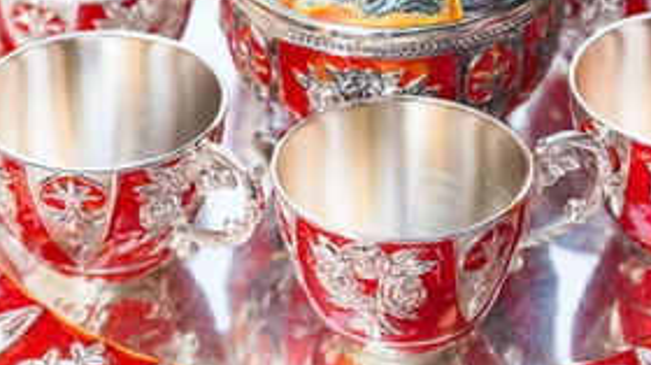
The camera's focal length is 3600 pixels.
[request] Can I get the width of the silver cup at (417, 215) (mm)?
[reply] I'd estimate 74mm.
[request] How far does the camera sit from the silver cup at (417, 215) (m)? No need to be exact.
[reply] Close to 0.81m.
